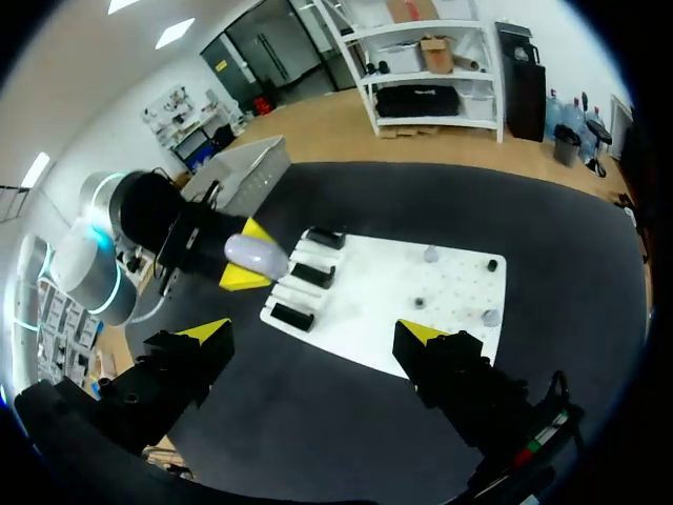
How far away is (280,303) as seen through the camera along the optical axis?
27.3 cm

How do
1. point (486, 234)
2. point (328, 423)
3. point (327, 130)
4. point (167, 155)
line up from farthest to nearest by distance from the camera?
point (167, 155), point (327, 130), point (486, 234), point (328, 423)

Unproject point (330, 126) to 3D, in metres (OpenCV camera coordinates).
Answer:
(0.104, -1.385, 2.339)

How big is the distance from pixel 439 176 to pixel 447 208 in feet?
0.25

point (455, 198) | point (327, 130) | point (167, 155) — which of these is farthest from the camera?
point (167, 155)

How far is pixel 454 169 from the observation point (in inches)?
12.50

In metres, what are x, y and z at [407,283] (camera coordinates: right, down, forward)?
(0.100, 0.044, 0.244)

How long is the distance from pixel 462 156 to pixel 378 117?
0.86 meters

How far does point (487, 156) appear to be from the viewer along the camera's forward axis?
120.2cm

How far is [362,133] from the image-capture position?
77.66 inches

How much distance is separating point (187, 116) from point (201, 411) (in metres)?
4.79

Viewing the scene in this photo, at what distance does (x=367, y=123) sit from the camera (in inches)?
81.39

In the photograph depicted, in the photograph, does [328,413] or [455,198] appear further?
[455,198]

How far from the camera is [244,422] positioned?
0.21m

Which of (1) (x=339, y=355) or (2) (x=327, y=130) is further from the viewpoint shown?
(2) (x=327, y=130)

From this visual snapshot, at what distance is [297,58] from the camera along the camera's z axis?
288.0cm

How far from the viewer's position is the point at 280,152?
497 mm

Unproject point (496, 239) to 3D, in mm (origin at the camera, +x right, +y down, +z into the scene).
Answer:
(226, -8, 223)

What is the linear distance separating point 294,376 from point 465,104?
1945mm

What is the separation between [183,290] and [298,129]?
2.78m

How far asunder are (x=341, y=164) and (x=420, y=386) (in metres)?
0.45

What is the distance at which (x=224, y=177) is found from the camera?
27.08 inches

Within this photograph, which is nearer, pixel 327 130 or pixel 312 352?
pixel 312 352
